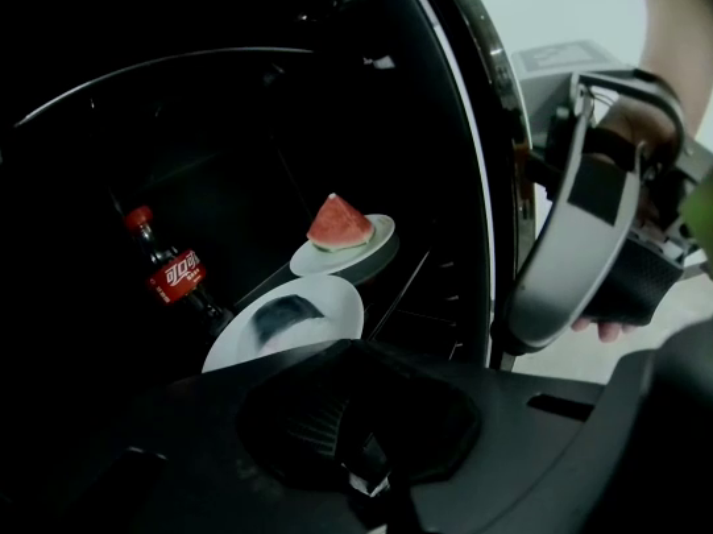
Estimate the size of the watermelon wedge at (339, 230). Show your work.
True span ≈ 6.4 cm
Edges: (325, 249), (355, 209)
Span in the image = √((355 - 325)² + (249 - 209)²) = 50 px
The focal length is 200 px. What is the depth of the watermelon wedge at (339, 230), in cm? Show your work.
Distance from the camera = focal length · true span / span in the image = 200 · 6.4 / 50 = 25.6 cm
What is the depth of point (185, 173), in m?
0.22
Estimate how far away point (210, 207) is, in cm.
24.3
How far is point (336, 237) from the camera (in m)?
0.24
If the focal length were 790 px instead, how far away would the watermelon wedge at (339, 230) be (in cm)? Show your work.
Distance from the camera = focal length · true span / span in the image = 790 · 6.4 / 50 = 101.1 cm
